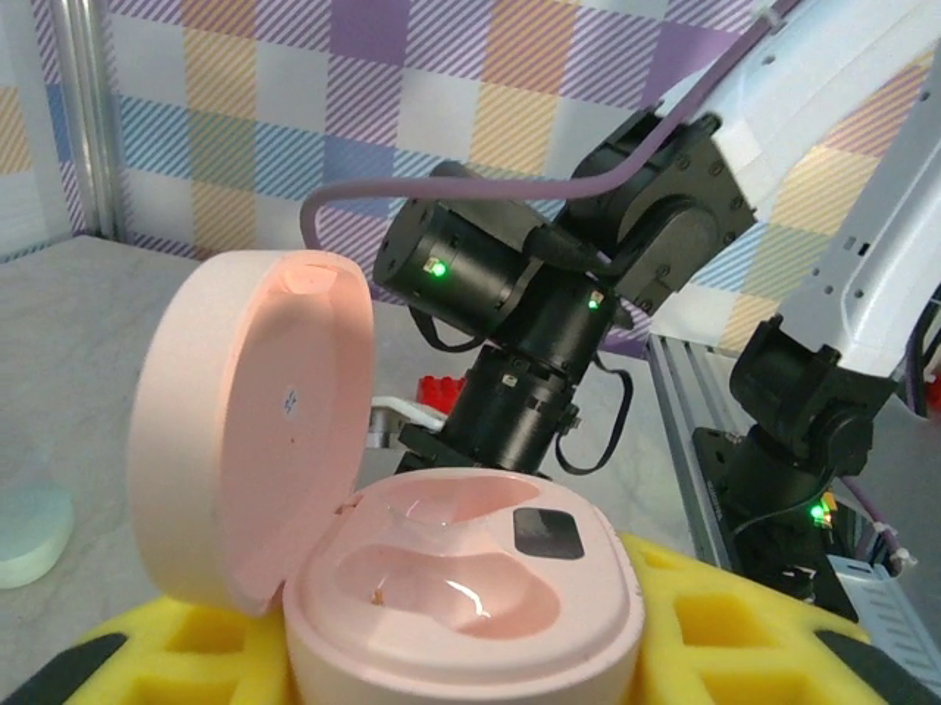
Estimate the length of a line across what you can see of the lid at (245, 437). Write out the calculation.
Real size ≈ 3.5 cm
Endpoints: (212, 604), (283, 251)
Size in pixels = √((283 - 212)² + (604 - 251)²) = 360 px
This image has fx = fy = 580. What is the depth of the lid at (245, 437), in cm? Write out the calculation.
Depth = focal length · real size / size in pixels = 580 · 3.5 / 360 = 5.6 cm
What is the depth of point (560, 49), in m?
0.612
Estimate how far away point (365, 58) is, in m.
0.646
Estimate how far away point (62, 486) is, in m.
0.329
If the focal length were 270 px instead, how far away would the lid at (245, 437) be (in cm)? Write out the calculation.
Depth = focal length · real size / size in pixels = 270 · 3.5 / 360 = 2.6 cm
